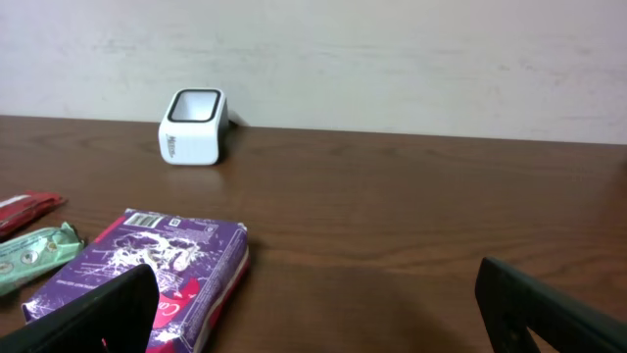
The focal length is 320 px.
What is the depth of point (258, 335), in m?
0.254
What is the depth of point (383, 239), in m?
0.350
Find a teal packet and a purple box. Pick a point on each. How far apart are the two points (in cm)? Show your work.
Teal packet: pixel (40, 250), depth ≈ 29.0 cm
Purple box: pixel (192, 249), depth ≈ 25.3 cm
Difference across the image ≈ 15.5 cm
Depth difference = 29.0 - 25.3 = 3.7 cm
Straight-line distance = √(difference across the image² + depth difference²) = √(15.5² + 3.7²) = 15.9 cm
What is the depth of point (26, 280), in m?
0.283
